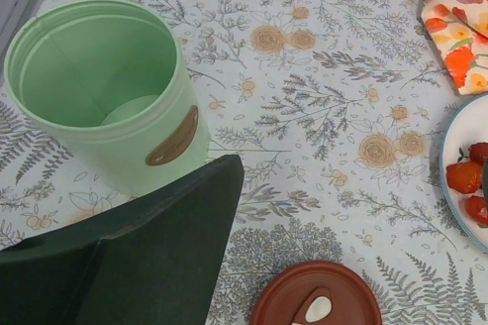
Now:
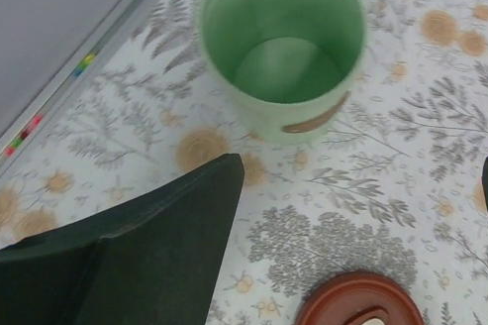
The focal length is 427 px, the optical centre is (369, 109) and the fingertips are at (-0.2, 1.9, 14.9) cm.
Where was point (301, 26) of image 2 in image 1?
[140, 80]
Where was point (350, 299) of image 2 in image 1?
[289, 292]
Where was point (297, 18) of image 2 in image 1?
[128, 71]
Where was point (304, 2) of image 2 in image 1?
[125, 50]
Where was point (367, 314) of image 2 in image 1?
[310, 298]
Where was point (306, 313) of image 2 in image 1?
out of view
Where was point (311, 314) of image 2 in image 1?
out of view
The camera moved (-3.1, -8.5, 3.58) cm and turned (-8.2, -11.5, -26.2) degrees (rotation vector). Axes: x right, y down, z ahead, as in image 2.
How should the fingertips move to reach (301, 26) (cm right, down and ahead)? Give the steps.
In image 1: (140, 80)
Lens distortion: small
Corrected for the turn = (140, 80) rotated by (8.2, 11.5, 26.2) degrees = (280, -52)
Disparity in y = -52 − 26 = -78 px
Pixels from centre = -52 − 109 = -161 px
Depth = (focal length × move down − pixels from centre × move ahead) / disparity = (427 × (-8.5) − (-161) × 3.58) / (-78) = (-3629.5 − (-576.38)) / (-78) = -3053.12 / (-78) = 39.1 cm
Right of the camera = (x − centre x) × depth / focal length = (301 − 369) × 39.1 / 427 = -6.2 cm
Down from the camera = (y − centre y) × depth / focal length = (26 − 109) × 39.1 / 427 = -7.6 cm
Offset = (right, down, depth) − fingertips = (-6.2, -7.6, 39.1) − (-0.2, 1.9, 14.9) = (-6.0, -9.5, 24.2) cm
Between the fingers? no
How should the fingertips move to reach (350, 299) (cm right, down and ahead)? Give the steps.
In image 1: (289, 292)
Lens distortion: small
Corrected for the turn = (289, 292) rotated by (8.2, 11.5, 26.2) degrees = (321, 190)
Disparity in y = 190 − 299 = -109 px
Pixels from centre = 190 − 109 = 81 px
Depth = (focal length × move down − pixels from centre × move ahead) / disparity = (427 × (-8.5) − 81 × 3.58) / (-109) = (-3629.5 − 289.98) / (-109) = -3919.48 / (-109) = 36.0 cm
Right of the camera = (x − centre x) × depth / focal length = (350 − 369) × 36.0 / 427 = -1.6 cm
Down from the camera = (y − centre y) × depth / focal length = (299 − 109) × 36.0 / 427 = 16.0 cm
Offset = (right, down, depth) − fingertips = (-1.6, 16.0, 36.0) − (-0.2, 1.9, 14.9) = (-1.4, 14.1, 21.1) cm
Between the fingers? no
